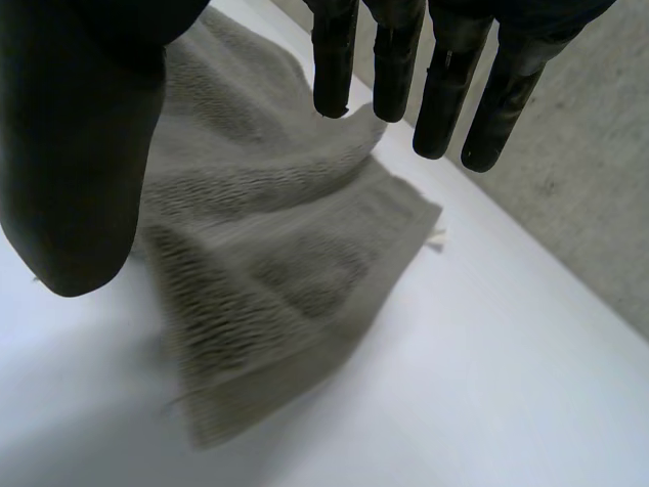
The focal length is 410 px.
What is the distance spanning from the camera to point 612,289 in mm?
600

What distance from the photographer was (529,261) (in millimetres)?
588

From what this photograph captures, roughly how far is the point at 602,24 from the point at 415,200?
0.364m

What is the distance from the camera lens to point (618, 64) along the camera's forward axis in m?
0.553

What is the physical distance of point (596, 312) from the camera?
22.64 inches

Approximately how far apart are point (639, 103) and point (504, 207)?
0.728ft

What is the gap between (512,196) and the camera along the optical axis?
2.168 feet

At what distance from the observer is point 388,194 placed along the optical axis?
20.02 inches

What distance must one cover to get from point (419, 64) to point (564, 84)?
0.784 ft

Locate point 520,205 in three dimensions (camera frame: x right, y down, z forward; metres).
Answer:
(0.319, -0.063, 0.656)

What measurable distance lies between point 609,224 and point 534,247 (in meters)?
0.104

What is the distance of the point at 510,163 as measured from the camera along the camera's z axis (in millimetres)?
655

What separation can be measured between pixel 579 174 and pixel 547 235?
4.07 inches

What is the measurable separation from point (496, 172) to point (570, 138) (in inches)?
4.48

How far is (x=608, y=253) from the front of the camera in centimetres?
59.5

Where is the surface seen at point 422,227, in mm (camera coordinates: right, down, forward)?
(121, -20, 499)

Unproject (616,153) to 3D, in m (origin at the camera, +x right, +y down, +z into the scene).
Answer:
(0.415, -0.127, 0.570)

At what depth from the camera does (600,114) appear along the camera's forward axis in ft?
1.883
